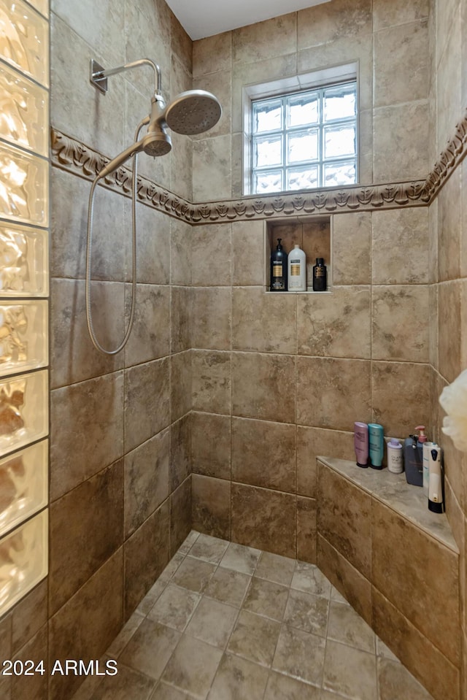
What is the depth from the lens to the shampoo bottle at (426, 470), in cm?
128.2
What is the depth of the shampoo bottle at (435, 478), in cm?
119.4
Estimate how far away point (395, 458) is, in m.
1.427
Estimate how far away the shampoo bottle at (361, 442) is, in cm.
147.9
